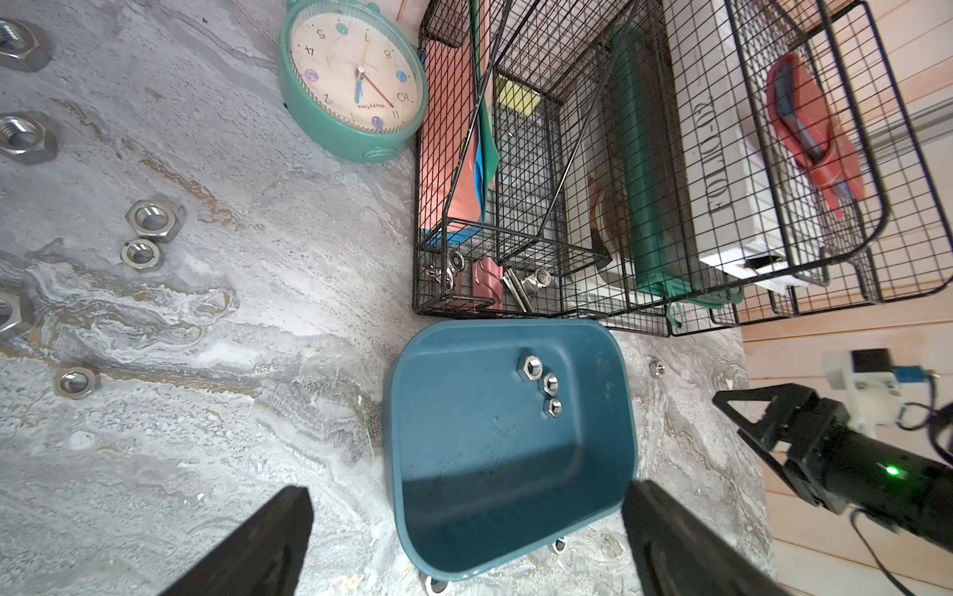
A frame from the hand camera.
- the small silver nut at column 140, row 253 left-right relation to gripper: left
- the shiny nut at column 74, row 383 lateral side: left
